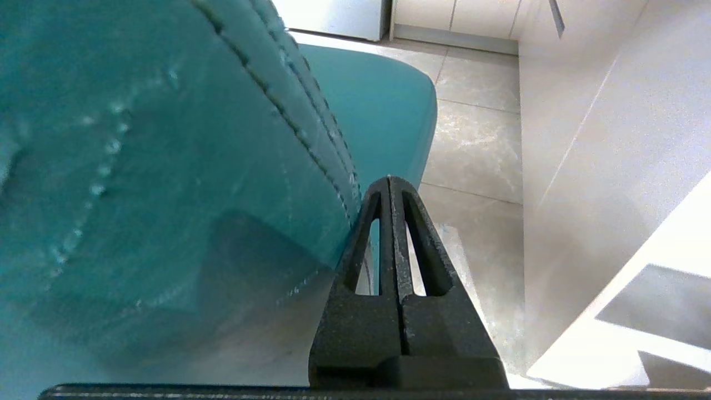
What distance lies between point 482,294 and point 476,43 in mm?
1661

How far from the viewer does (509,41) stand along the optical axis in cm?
198.4

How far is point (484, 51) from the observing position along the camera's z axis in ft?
6.834

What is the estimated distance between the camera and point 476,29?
2.010 meters

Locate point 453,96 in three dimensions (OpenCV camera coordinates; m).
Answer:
(0.448, -0.491, 1.671)

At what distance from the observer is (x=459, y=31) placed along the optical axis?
2051 mm

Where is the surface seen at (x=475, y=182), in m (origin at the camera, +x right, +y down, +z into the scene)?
(0.402, -0.064, 1.226)

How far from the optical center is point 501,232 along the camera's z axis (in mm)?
1061

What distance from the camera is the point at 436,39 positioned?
82.69 inches

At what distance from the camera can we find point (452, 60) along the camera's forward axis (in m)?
1.970

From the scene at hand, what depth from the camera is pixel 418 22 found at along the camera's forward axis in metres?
2.090

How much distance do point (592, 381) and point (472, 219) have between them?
21.45 inches

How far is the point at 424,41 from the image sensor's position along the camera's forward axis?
7.020ft

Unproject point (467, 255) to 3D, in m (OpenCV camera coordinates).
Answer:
(0.305, 0.151, 0.995)
